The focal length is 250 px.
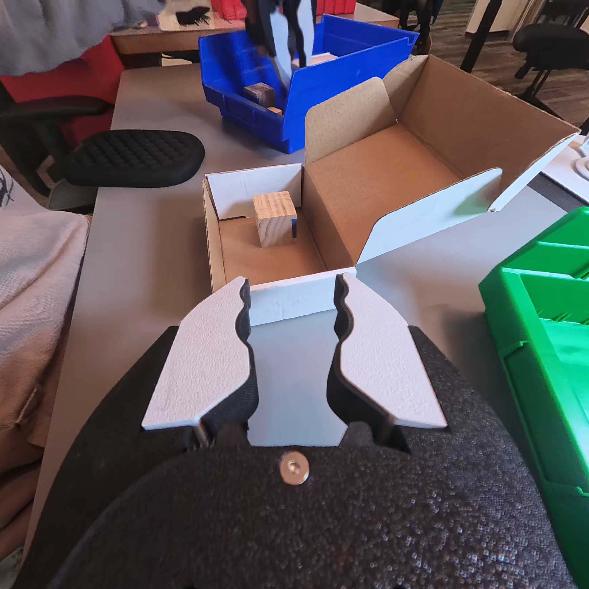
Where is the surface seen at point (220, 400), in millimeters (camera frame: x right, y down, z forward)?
(-20, 28, 66)

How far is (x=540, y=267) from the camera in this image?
18.3 centimetres

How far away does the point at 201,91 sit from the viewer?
0.522 m

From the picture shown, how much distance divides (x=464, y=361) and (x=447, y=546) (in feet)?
0.646

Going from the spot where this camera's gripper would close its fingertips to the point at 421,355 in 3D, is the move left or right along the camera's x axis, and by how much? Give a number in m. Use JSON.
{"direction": "right", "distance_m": 0.042}

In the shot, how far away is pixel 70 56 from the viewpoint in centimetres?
35.5

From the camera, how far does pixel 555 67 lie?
1.688 meters

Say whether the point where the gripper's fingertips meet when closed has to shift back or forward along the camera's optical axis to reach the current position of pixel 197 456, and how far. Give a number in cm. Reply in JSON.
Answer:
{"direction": "back", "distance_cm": 9.3}

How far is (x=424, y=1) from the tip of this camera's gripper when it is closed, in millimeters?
4298

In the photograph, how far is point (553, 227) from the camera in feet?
0.526

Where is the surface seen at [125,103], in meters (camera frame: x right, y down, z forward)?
(-0.331, -0.374, 0.484)

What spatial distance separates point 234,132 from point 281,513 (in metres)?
0.500

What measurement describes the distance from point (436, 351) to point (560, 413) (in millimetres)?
119

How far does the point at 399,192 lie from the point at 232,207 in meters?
0.175

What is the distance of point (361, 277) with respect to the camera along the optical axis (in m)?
0.249

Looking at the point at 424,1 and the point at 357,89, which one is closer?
the point at 357,89

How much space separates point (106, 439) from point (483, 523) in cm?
7.8

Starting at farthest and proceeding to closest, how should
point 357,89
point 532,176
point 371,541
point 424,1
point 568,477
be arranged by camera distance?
1. point 424,1
2. point 357,89
3. point 532,176
4. point 568,477
5. point 371,541

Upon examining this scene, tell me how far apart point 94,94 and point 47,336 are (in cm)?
73.1

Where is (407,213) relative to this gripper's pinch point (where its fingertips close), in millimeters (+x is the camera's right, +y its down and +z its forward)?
(68, -40, 4)

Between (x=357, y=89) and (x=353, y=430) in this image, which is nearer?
(x=353, y=430)

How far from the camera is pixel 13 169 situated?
112.8 centimetres

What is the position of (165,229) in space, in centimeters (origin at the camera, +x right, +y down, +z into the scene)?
(-14.8, -7.5, 28.5)

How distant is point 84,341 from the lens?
0.207m

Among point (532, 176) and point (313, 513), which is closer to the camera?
point (313, 513)

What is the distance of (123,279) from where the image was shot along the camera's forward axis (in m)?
0.244

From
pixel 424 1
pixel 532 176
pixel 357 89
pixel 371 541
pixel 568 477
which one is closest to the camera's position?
pixel 371 541
